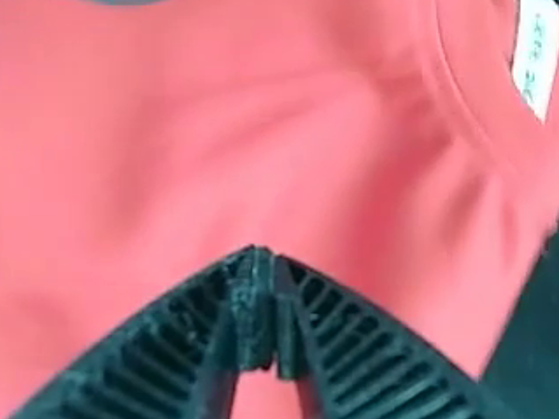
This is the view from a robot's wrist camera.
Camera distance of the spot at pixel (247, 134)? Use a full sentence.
Judging by eye, the spot at pixel (247, 134) is 20.9 cm from the camera.
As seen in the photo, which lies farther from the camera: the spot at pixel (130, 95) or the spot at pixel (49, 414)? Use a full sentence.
Between the spot at pixel (130, 95) and the spot at pixel (49, 414), the more distant from the lens is the spot at pixel (130, 95).
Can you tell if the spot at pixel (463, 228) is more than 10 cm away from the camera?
Yes.
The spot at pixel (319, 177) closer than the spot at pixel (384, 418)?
No.
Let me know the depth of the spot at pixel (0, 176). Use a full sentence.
The distance from the camera to the spot at pixel (0, 176) is 19.6 cm.
